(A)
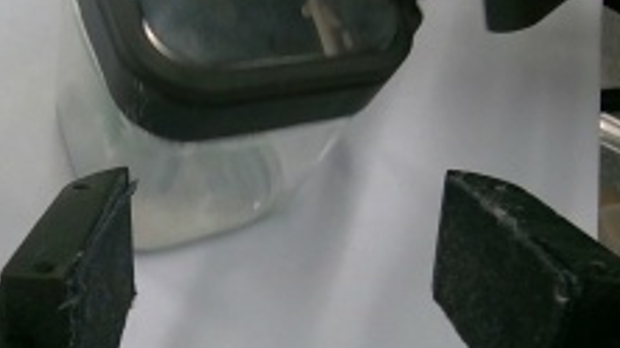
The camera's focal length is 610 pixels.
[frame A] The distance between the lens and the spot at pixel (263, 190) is 21 cm.
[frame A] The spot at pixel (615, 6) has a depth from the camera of 139 cm.
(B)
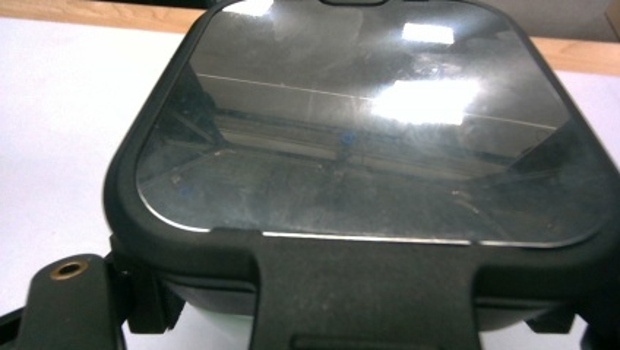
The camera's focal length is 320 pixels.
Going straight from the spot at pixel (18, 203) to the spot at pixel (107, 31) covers 17 cm.
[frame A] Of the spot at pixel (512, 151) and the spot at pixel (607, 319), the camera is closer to the spot at pixel (607, 319).
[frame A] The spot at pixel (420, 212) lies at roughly 24 cm from the camera.
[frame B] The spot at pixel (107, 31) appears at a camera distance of 26 cm.
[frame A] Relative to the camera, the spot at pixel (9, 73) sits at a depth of 20 cm.
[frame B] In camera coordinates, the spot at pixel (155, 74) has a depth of 22 cm.
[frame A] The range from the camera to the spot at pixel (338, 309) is 21 cm.
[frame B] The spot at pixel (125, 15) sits 32 cm from the camera.
